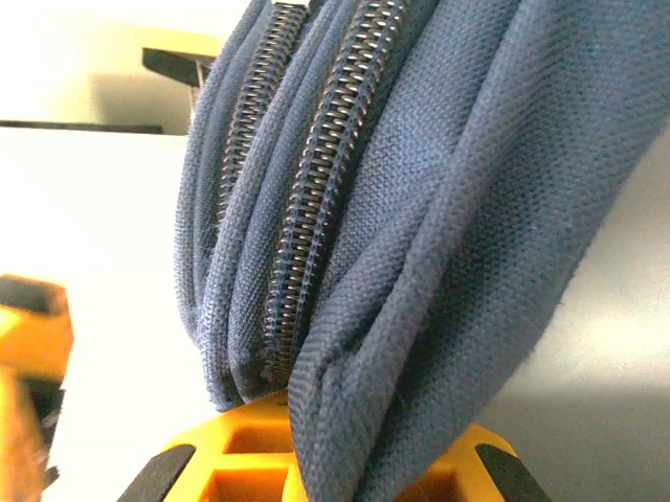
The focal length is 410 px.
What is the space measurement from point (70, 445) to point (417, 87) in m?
0.789

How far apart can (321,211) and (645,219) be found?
0.609ft

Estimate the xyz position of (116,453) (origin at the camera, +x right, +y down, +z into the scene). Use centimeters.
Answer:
(-35.0, 33.2, 66.2)

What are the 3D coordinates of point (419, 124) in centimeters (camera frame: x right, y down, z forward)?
(1.4, -2.0, 6.6)

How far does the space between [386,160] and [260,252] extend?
0.095ft

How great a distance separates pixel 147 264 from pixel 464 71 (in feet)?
2.583

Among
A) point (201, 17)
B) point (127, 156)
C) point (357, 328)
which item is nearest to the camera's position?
point (357, 328)

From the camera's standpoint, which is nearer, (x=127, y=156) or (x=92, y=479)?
(x=92, y=479)

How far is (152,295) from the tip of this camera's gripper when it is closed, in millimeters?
734

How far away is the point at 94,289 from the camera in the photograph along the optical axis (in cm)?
71.4

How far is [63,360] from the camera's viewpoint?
0.566 feet

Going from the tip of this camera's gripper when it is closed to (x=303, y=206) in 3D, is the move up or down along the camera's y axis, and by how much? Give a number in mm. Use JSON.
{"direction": "up", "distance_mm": 42}

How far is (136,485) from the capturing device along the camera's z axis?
5.4cm

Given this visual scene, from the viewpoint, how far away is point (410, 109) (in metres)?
0.067

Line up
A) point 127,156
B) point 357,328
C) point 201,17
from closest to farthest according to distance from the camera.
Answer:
point 357,328 < point 201,17 < point 127,156

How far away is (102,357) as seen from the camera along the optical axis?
2.264 feet

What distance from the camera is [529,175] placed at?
0.061 m

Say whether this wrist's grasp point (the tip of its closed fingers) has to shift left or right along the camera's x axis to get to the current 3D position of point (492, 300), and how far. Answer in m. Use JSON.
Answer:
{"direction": "right", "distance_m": 0.023}

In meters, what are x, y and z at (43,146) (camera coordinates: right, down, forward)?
(-0.522, -0.184, 0.738)

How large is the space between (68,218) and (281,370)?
79.8cm

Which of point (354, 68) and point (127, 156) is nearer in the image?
point (354, 68)

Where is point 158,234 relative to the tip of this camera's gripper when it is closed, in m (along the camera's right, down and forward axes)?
(-0.332, -0.060, 0.689)

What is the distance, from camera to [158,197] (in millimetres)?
801

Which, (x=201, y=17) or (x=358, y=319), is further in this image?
(x=201, y=17)

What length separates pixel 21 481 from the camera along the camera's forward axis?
0.127m

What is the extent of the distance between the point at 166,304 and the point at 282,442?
2.453 feet

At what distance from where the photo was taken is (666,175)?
18.1 centimetres
